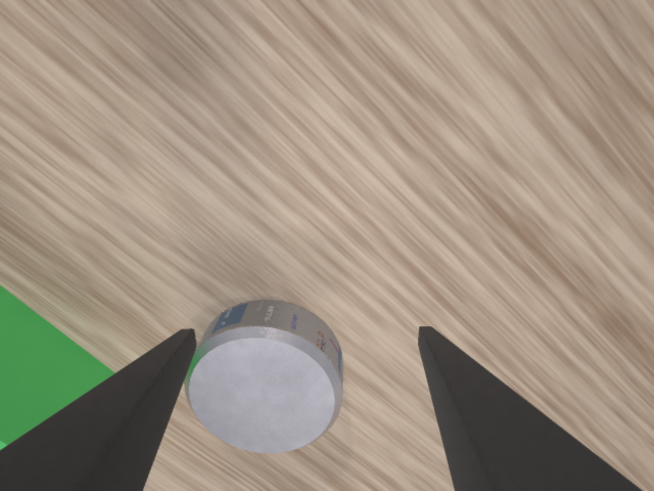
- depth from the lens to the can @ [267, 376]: 22.0 cm
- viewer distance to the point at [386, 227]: 22.3 cm
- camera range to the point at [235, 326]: 21.6 cm
